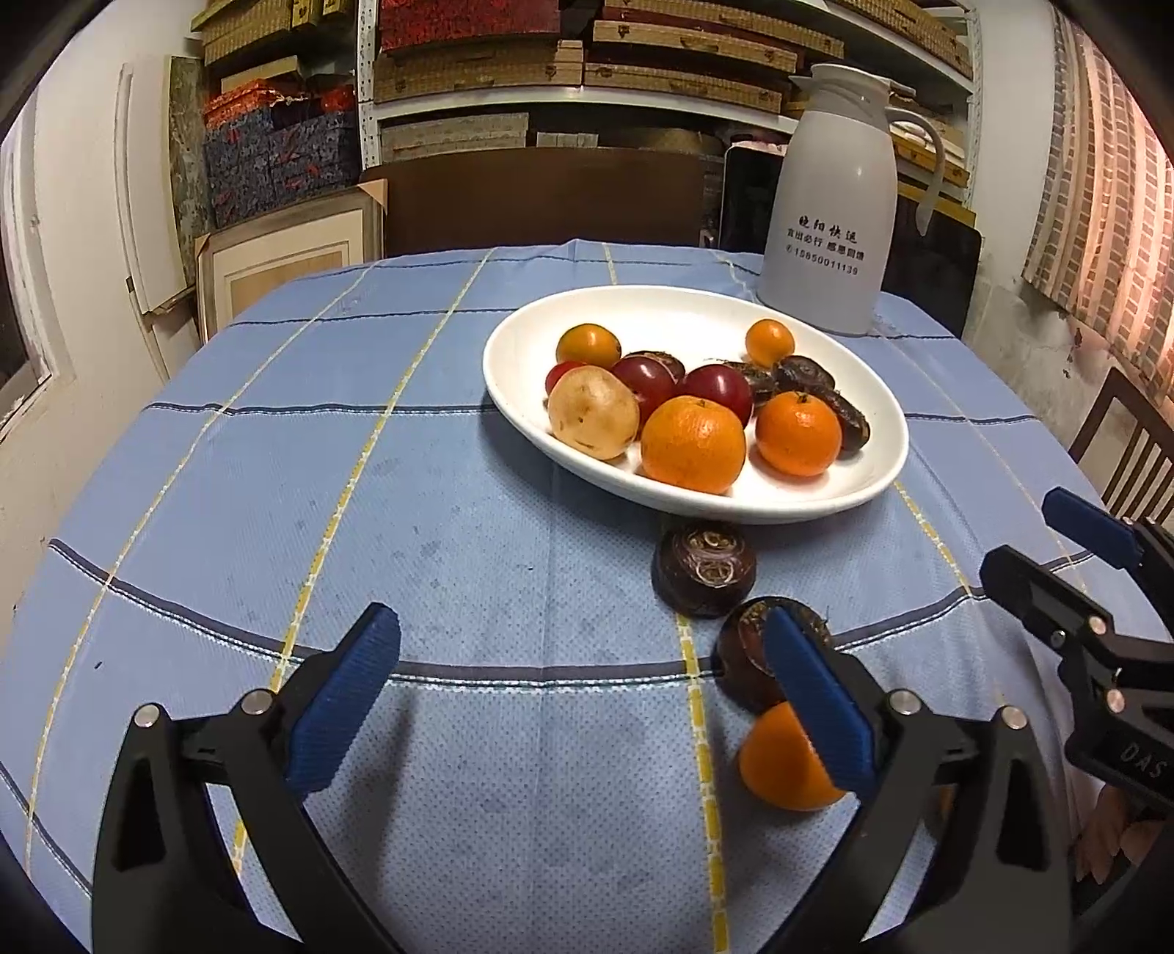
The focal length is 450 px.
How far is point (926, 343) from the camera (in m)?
0.402
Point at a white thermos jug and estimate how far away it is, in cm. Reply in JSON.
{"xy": [833, 216], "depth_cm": 32.8}
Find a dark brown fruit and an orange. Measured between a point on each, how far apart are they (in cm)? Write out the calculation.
Dark brown fruit: pixel (703, 564), depth ~ 16.0 cm
Orange: pixel (695, 442), depth ~ 17.7 cm
Difference in the image plane ~ 4.6 cm
Depth difference = 17.7 - 16.0 = 1.7 cm
Straight-line distance = sqrt(difference in the image plane**2 + depth difference**2) = sqrt(4.6**2 + 1.7**2) = 4.9 cm
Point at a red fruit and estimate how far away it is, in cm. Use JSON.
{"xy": [711, 382], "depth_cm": 21.4}
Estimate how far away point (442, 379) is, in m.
0.293
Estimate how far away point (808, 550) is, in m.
0.192
